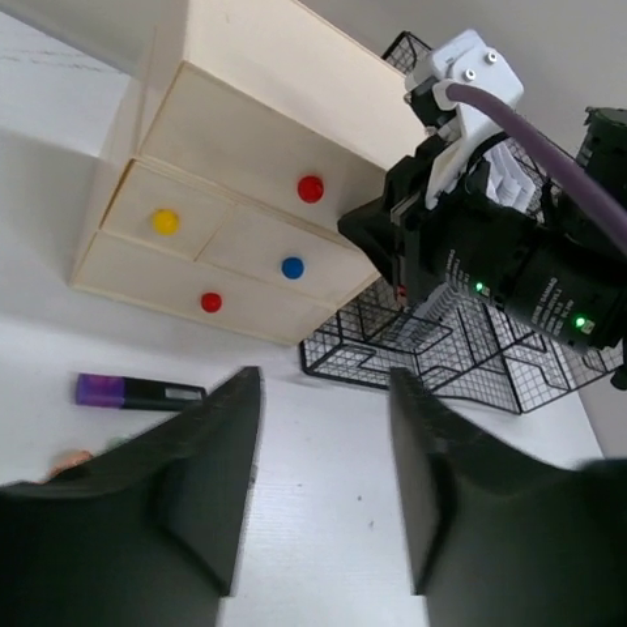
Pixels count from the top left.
required lateral move for the blue knob @ <293, 264>: left
end effector to the blue knob @ <293, 264> axial: 228 mm
